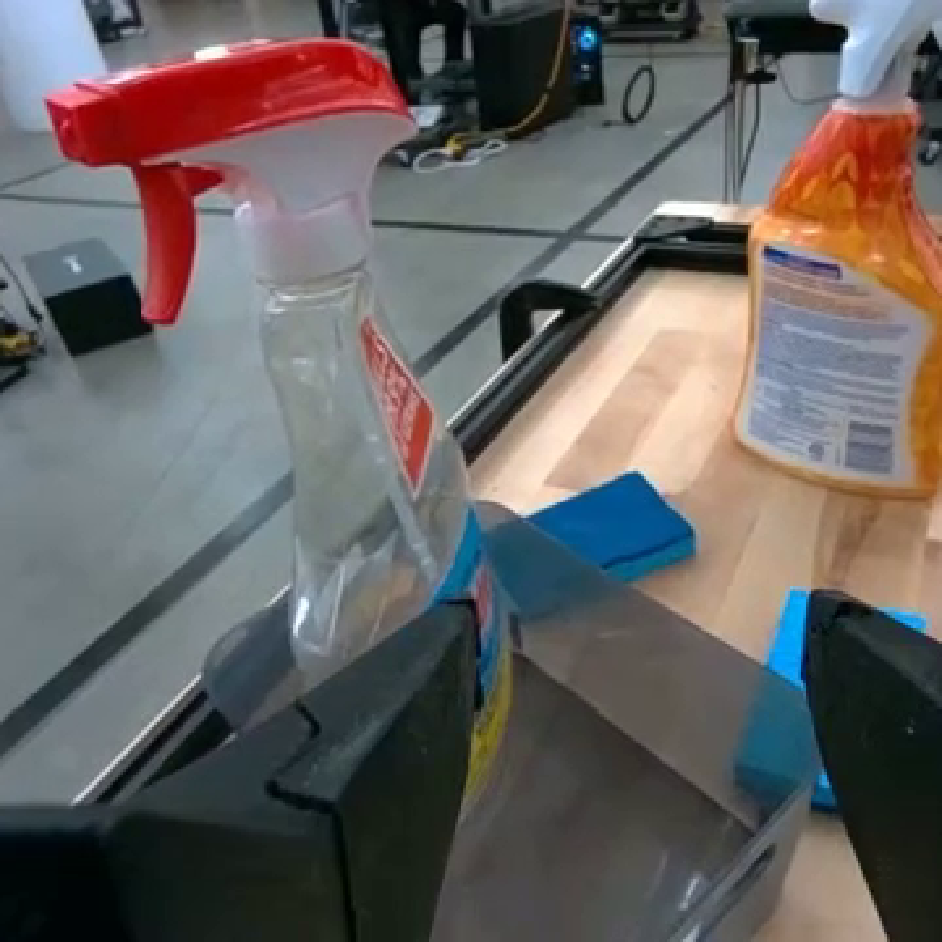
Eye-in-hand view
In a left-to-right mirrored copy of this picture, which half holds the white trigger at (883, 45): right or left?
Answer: left
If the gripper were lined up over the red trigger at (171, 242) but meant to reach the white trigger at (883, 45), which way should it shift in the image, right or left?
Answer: right
